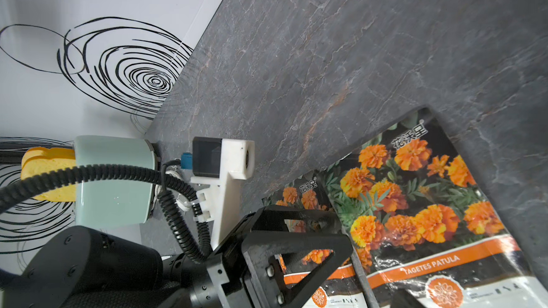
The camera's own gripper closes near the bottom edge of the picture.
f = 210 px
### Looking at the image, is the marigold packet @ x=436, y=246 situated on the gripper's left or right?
Right.

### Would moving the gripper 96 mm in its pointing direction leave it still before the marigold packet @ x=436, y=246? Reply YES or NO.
NO.

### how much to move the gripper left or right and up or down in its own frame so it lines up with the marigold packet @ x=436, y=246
117 mm to the right, 34 mm down.

